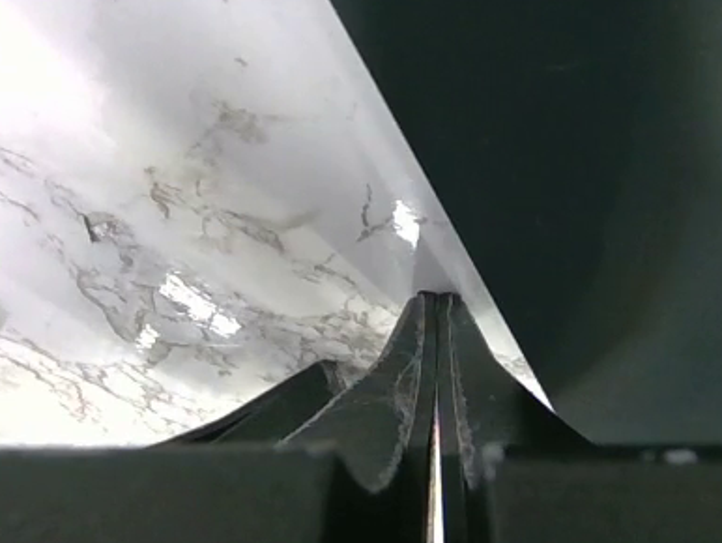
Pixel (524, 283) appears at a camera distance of 90 mm.
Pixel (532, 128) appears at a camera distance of 67 mm.
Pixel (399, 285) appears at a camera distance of 146 mm.
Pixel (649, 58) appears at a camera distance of 58 mm.
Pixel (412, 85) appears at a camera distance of 66 mm.
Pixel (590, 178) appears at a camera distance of 71 mm.
